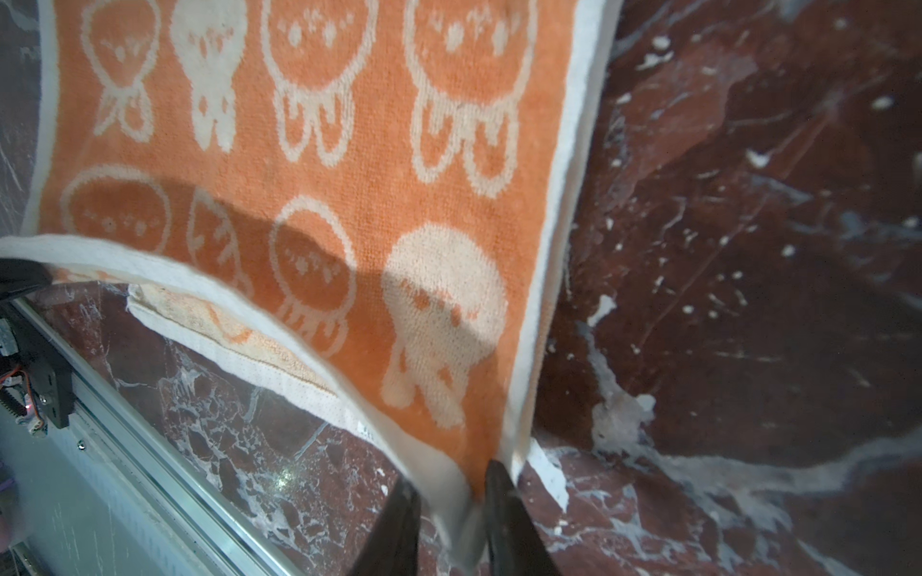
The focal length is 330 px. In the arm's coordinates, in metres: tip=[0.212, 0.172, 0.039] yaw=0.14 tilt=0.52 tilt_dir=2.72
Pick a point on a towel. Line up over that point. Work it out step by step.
Towel: at (321, 164)
Going straight down, the gripper lands at: (445, 475)
Offset right in the picture ≈ -0.061 m
Offset up in the picture ≈ 0.087 m
Picture right, in the arm's axes = (cos(yaw), sin(yaw)) = (cos(0.14), sin(0.14)) = (0.990, 0.140)
Picture up, in the arm's axes = (-sin(yaw), cos(yaw)) = (-0.140, 0.990)
Move = offset right * picture right + offset up * picture up = -0.061 * (0.990, 0.140) + 0.087 * (-0.140, 0.990) = (-0.073, 0.078) m
New position = tip + move = (0.212, 0.172) + (-0.073, 0.078) = (0.139, 0.250) m
Distance to move = sqrt((-0.073)^2 + 0.078^2) = 0.107 m
Lined up already (within 0.02 m)? 0.107 >= 0.02, so no
